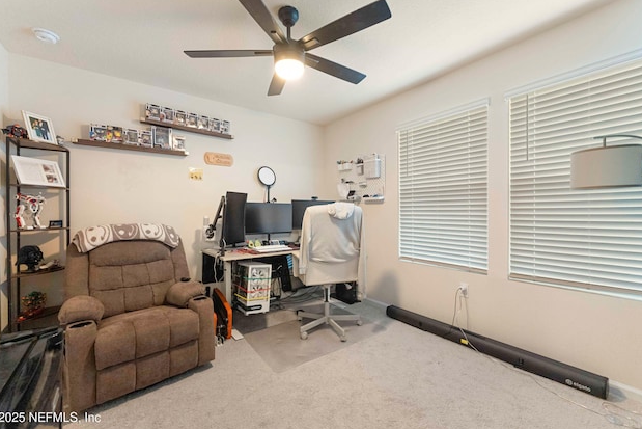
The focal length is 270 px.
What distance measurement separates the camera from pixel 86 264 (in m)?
2.11

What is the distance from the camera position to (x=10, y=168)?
7.10ft

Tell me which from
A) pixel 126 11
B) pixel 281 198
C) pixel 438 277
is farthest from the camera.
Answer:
pixel 281 198

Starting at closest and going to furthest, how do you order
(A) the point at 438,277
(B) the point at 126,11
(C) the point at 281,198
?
(B) the point at 126,11, (A) the point at 438,277, (C) the point at 281,198

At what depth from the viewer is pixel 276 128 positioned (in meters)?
3.88

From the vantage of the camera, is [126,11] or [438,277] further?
[438,277]

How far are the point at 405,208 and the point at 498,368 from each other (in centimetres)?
173

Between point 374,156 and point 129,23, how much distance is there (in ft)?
8.64

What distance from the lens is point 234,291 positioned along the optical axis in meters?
3.06

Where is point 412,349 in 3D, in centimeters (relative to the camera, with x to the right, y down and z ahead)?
(81, 119, 237)

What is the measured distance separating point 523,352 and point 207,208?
3.40 m

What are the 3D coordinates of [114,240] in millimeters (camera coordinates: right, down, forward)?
(-1745, 220, 2256)

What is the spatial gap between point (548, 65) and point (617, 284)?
1645 mm

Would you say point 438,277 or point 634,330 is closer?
point 634,330

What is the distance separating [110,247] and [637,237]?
3.84 m

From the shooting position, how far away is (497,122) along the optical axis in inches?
93.4

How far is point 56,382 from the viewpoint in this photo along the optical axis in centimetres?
110

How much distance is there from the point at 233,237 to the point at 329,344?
1.51m

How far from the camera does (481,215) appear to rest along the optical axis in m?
2.52

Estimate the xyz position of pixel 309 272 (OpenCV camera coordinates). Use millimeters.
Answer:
(-106, 536, 2470)

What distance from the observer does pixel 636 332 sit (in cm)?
173

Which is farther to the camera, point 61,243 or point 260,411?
point 61,243

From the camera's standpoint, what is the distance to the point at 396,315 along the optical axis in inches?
117
